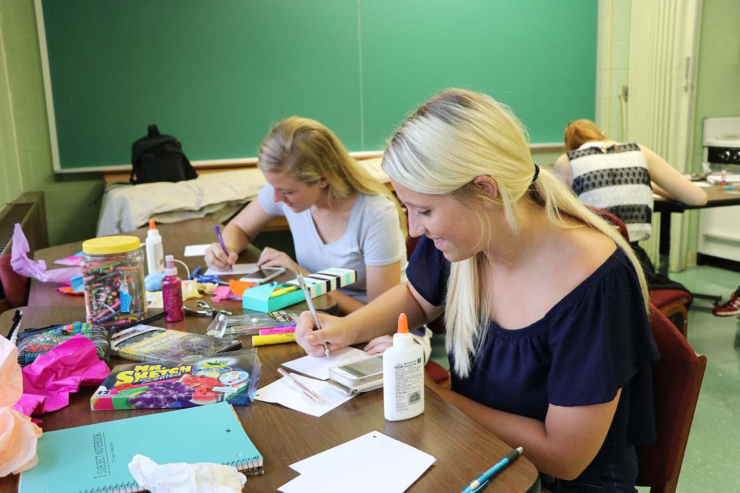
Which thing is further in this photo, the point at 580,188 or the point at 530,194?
the point at 580,188

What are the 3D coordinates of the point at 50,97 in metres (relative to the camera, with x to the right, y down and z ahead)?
(-2.04, -0.96, 3.67)

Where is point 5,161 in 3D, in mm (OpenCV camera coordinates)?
(-1878, -439, 2961)

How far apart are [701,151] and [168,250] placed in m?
4.29

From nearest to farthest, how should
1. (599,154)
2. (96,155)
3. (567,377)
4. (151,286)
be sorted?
1. (567,377)
2. (151,286)
3. (599,154)
4. (96,155)

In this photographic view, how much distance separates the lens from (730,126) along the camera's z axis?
14.9 ft

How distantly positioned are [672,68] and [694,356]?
3.99 meters

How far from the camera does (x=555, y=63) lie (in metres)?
4.99

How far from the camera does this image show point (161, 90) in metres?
3.93

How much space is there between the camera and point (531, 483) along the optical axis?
2.48 feet

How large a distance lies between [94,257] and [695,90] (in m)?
4.59

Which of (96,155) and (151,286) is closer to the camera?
(151,286)

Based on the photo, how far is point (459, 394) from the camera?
1186 mm

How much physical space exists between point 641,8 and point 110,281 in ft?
15.3

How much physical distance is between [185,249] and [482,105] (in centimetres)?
155

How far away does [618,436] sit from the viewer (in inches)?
41.8

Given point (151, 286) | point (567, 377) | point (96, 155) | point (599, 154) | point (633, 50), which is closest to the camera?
point (567, 377)

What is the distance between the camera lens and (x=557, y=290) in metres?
1.04

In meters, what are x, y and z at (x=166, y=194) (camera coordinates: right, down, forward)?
(-1.18, -0.30, 3.33)

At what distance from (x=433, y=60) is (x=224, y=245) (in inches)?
124

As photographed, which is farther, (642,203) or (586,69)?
(586,69)

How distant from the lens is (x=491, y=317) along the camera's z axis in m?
1.17

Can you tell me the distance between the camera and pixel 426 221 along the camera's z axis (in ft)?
3.44
